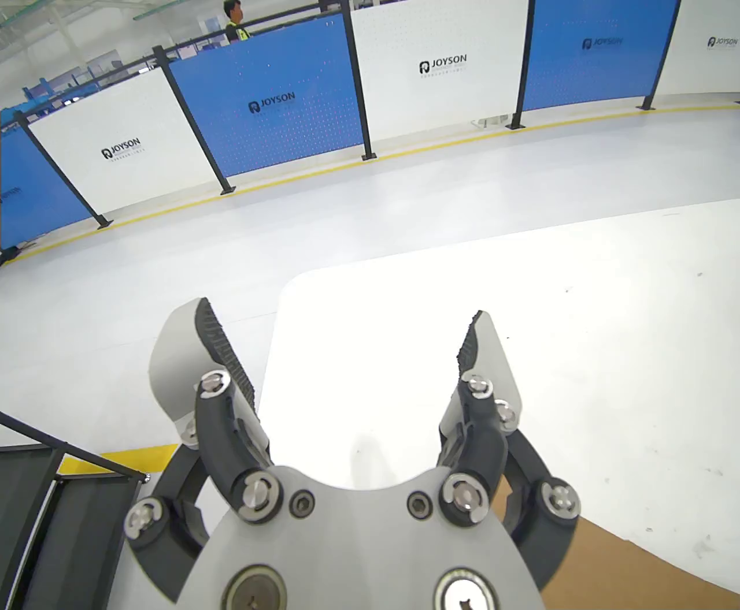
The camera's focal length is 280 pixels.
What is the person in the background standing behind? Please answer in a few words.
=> A blue barrier panel.
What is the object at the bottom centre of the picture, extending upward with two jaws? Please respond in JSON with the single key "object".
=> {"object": "robotic gripper"}
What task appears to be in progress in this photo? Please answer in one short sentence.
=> No specific task is evident, as the open gripper is positioned above a bare white surface and holds nothing.
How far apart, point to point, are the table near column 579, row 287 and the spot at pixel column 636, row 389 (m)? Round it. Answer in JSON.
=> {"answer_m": 0.14}
